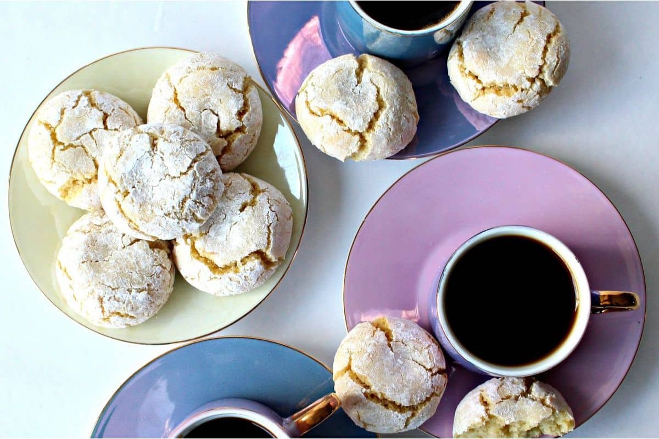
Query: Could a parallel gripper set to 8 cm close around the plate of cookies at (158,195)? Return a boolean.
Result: False
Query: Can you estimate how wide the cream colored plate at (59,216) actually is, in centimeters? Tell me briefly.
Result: The cream colored plate at (59,216) is roughly 12.6 cm across.
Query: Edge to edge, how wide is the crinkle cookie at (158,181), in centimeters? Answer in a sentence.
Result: To grasp the crinkle cookie at (158,181), the gripper must open about 4.9 cm.
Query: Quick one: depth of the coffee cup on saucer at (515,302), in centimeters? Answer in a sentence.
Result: From the lens, the coffee cup on saucer at (515,302) is about 32.3 cm away.
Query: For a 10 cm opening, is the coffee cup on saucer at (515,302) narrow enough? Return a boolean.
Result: True
